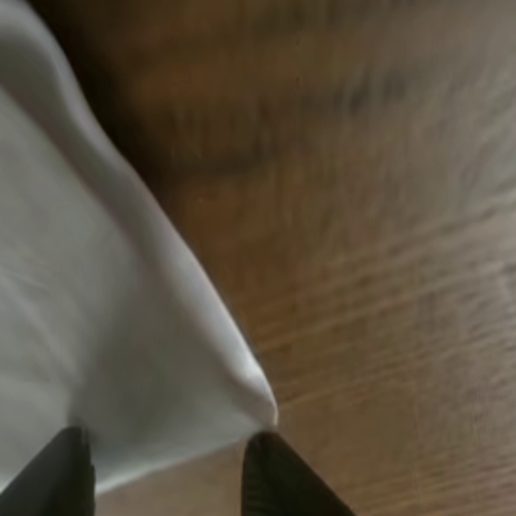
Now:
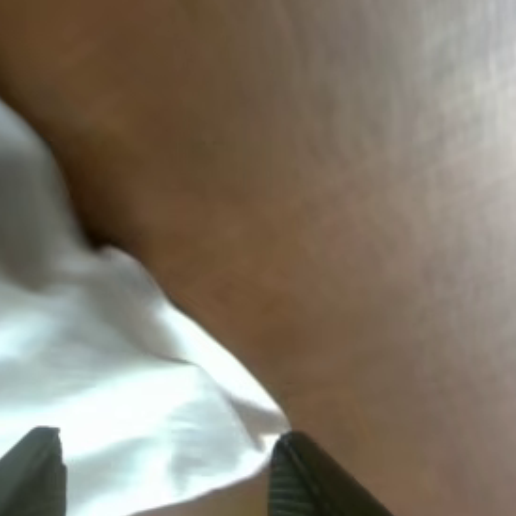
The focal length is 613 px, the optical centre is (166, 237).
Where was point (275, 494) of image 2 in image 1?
on the gripper
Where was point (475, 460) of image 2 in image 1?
out of view
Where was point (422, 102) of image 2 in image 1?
out of view
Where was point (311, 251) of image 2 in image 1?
out of view
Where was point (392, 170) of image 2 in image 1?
out of view
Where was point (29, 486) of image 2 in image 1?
on the gripper
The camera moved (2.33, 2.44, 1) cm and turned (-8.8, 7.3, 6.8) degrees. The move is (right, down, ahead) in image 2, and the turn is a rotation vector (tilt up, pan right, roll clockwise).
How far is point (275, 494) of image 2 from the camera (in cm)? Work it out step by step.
Match in image 1: it moves with the camera, so can't triangulate
Depth by eye: about 9.2 cm
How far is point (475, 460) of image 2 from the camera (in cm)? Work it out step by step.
Match in image 1: out of view, so can't triangulate
Depth by eye: about 15.9 cm
